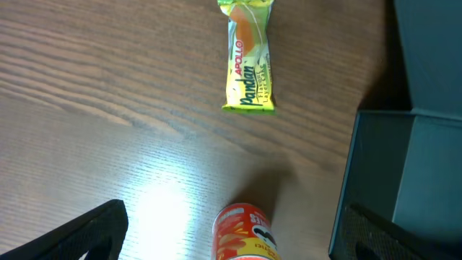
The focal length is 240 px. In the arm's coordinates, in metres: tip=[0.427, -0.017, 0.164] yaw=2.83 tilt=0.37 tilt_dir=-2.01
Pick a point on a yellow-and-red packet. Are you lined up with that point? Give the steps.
Yellow-and-red packet: pixel (249, 83)
Spot straight below the gripper: (224, 145)
Offset right in the picture ~ 0.024 m
Offset up in the picture ~ 0.068 m
Picture right, in the arm's axes = (cos(yaw), sin(yaw)) = (cos(2.83), sin(2.83)) = (-0.952, 0.307)
Picture up, in the arm's axes = (-sin(yaw), cos(yaw)) = (-0.307, -0.952)
Move = offset right * picture right + offset up * picture up = 0.024 * (-0.952, 0.307) + 0.068 * (-0.307, -0.952) = (-0.044, -0.057) m
Target = tip + move = (0.427, -0.017) + (-0.044, -0.057) = (0.383, -0.074) m
Length of the move = sqrt((-0.044)**2 + (-0.057)**2) = 0.072 m
Lined up (within 0.02 m)? 0.072 >= 0.02, so no
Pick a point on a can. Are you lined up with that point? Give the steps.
Can: pixel (244, 241)
Spot straight below the gripper: (224, 145)
Offset right in the picture ~ 0.016 m
Offset up in the picture ~ -0.069 m
Picture right, in the arm's axes = (cos(yaw), sin(yaw)) = (cos(2.83), sin(2.83)) = (-0.952, 0.307)
Picture up, in the arm's axes = (-sin(yaw), cos(yaw)) = (-0.307, -0.952)
Move = offset right * picture right + offset up * picture up = 0.016 * (-0.952, 0.307) + (-0.069) * (-0.307, -0.952) = (0.006, 0.071) m
Target = tip + move = (0.427, -0.017) + (0.006, 0.071) = (0.433, 0.054) m
Length of the move = sqrt(0.006**2 + 0.071**2) = 0.071 m
Lined up (within 0.02 m)? 0.071 >= 0.02, so no
